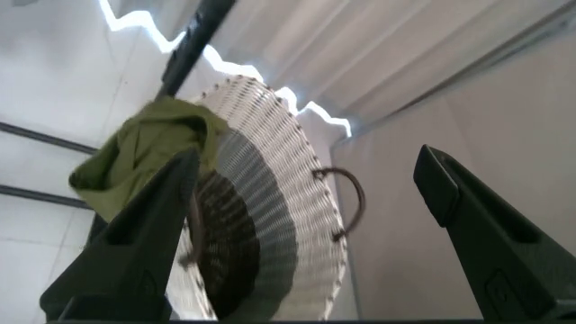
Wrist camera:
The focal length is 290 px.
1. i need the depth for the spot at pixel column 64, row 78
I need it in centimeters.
78 centimeters
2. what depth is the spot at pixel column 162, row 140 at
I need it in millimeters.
352 millimeters
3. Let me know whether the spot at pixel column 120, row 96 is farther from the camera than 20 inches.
yes
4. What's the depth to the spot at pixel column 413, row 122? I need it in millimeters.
1173 millimeters
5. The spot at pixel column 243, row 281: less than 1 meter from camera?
yes
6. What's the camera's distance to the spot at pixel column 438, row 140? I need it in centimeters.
107 centimeters
